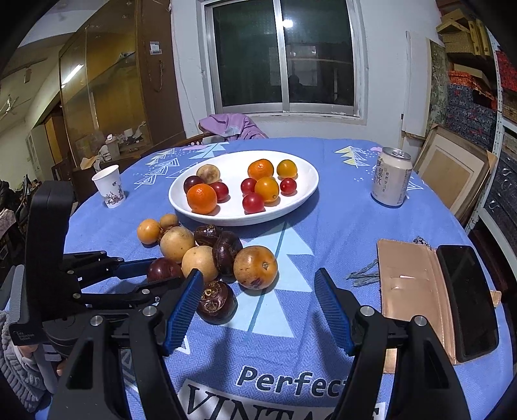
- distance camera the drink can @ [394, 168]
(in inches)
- 9.8 in
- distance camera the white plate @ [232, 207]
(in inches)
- 11.9 in
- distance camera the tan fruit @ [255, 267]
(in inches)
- 7.0 in
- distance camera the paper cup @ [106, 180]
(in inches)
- 12.9 in
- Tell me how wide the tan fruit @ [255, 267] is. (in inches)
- 1.7 in
